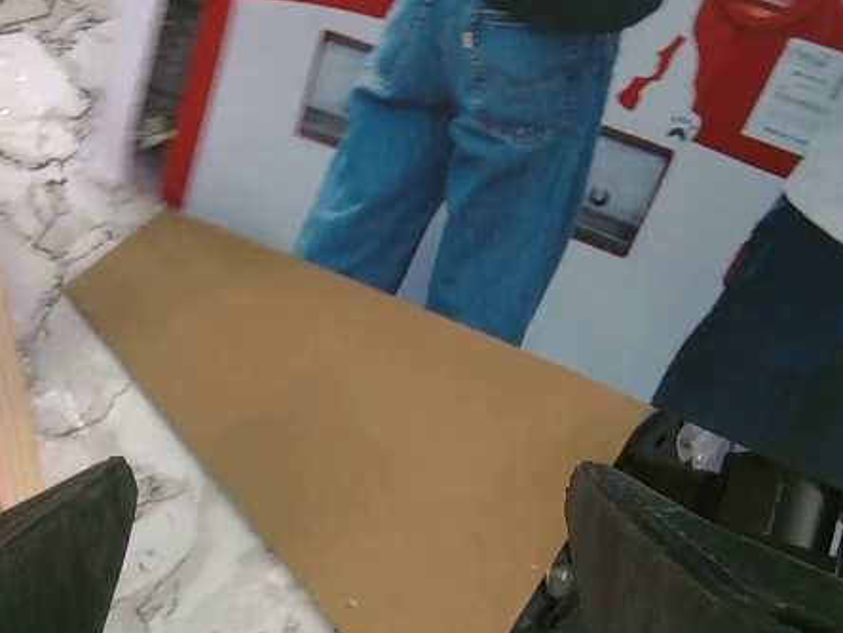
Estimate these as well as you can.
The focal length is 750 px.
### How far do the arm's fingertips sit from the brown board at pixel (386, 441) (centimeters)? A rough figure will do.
The fingertips are 21 centimeters from the brown board at pixel (386, 441).

